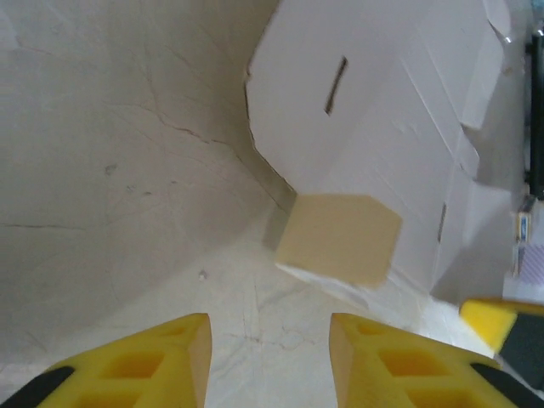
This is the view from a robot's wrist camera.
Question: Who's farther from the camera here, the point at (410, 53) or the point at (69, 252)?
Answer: point at (410, 53)

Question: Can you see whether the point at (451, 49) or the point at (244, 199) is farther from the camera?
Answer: point at (451, 49)

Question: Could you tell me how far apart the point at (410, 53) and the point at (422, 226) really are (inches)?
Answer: 5.8

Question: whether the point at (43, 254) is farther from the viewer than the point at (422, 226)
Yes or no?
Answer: no

